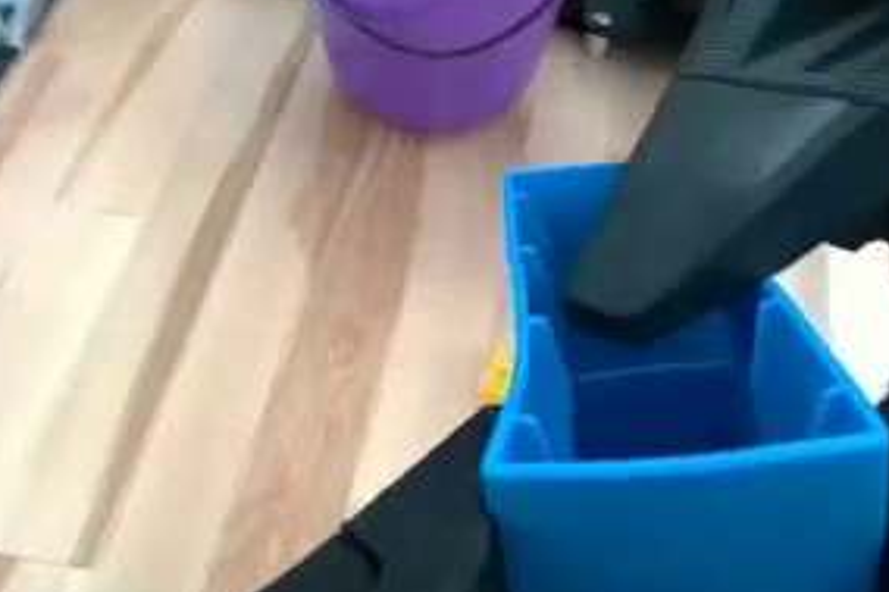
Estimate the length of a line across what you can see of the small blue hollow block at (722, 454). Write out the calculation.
Physical size ≈ 3.2 cm
Edges: (491, 436), (887, 468)
Size in pixels = sqrt((887 - 491)^2 + (468 - 436)^2) = 397 px
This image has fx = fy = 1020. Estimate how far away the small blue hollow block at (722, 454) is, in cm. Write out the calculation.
Depth = focal length * physical size / size in pixels = 1020 * 3.2 / 397 = 8.2 cm
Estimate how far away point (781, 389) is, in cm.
10.6
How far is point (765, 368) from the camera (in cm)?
11.2
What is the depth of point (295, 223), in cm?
51.4
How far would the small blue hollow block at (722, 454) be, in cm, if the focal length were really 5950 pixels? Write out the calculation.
Depth = focal length * physical size / size in pixels = 5950 * 3.2 / 397 = 48.0 cm
